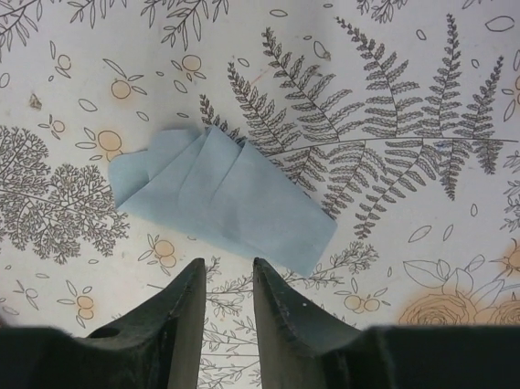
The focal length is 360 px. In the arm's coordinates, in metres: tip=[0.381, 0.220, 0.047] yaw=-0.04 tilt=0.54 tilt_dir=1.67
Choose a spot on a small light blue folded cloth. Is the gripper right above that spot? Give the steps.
Small light blue folded cloth: at (218, 196)
Where the gripper would land: (233, 238)
Error right in the picture ≈ -0.007 m
Error up in the picture ≈ 0.023 m
Picture right, in the arm's axes = (cos(yaw), sin(yaw)) = (cos(-0.04), sin(-0.04)) = (0.999, -0.040)
Picture up, in the arm's axes = (-sin(yaw), cos(yaw)) = (0.040, 0.999)
Move = error right * picture right + error up * picture up = -0.007 * (0.999, -0.040) + 0.023 * (0.040, 0.999) = (-0.006, 0.023) m
Target = tip + move = (0.381, 0.220) + (-0.006, 0.023) = (0.375, 0.243) m
Length of the move = sqrt((-0.006)^2 + 0.023^2) = 0.024 m
Lined up (within 0.02 m)? 0.024 >= 0.02, so no
